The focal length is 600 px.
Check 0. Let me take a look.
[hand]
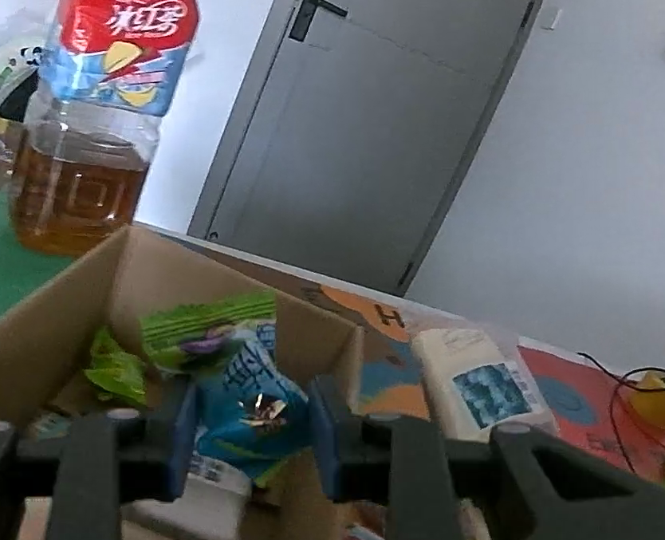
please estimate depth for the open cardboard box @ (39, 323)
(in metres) 0.25
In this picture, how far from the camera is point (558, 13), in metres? 1.82
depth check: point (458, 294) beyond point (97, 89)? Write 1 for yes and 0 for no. 1
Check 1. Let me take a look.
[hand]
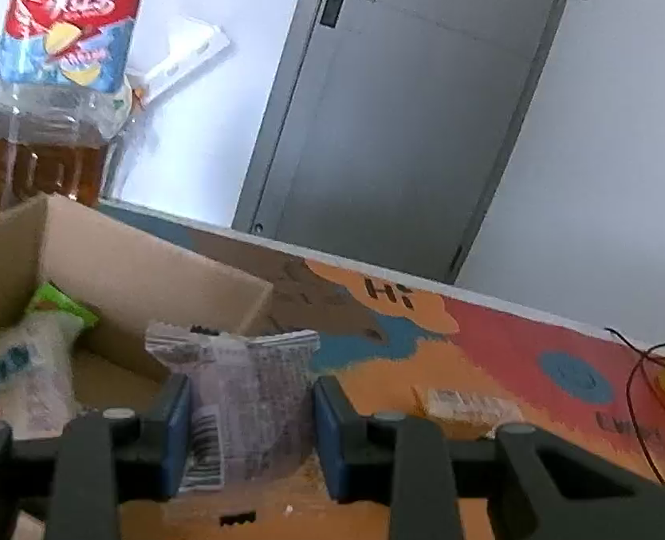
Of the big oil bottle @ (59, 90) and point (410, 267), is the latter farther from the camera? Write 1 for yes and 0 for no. 1
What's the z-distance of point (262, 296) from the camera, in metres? 0.31
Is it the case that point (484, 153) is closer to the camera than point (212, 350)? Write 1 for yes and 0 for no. 0
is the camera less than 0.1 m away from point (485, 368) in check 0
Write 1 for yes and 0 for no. 0
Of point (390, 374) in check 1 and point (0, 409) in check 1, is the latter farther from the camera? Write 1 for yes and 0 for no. 0
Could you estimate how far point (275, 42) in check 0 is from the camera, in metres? 1.86
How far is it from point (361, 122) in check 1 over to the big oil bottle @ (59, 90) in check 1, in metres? 1.66
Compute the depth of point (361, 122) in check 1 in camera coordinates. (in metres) 2.00
